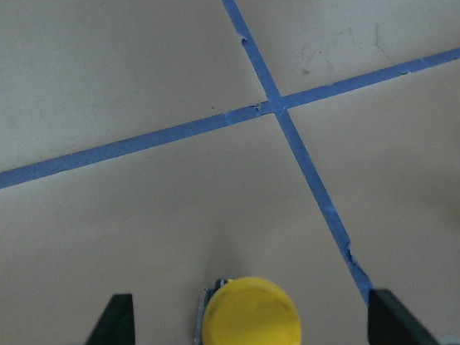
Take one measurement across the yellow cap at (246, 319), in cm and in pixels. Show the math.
True size ≈ 4.4 cm
Edge pixels: (203, 319), (299, 319)
Size in pixels = 299 - 203 = 96 px
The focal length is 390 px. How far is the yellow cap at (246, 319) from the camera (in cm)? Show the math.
Depth = focal length · true size / size in pixels = 390 · 4.4 / 96 = 17.9 cm
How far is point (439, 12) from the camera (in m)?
0.34
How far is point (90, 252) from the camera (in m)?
0.22
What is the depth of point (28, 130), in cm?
24.0
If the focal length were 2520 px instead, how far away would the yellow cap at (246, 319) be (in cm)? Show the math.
Depth = focal length · true size / size in pixels = 2520 · 4.4 / 96 = 115.5 cm
